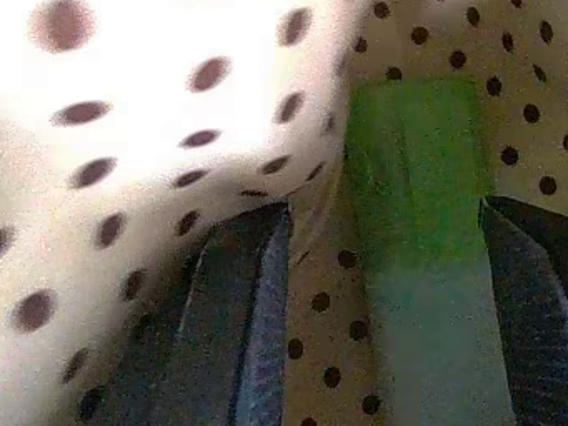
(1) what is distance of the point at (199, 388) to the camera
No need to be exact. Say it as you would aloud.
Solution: Six centimetres
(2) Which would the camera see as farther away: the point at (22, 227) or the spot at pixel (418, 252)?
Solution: The spot at pixel (418, 252)
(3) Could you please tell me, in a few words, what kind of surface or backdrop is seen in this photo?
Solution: Pale fabric with dark polka dots
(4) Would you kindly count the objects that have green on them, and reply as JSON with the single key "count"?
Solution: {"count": 1}
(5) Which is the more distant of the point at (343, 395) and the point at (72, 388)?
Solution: The point at (343, 395)
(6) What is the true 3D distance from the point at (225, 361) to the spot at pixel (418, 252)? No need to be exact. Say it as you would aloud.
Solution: Five centimetres
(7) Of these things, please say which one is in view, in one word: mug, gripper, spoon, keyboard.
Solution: Gripper
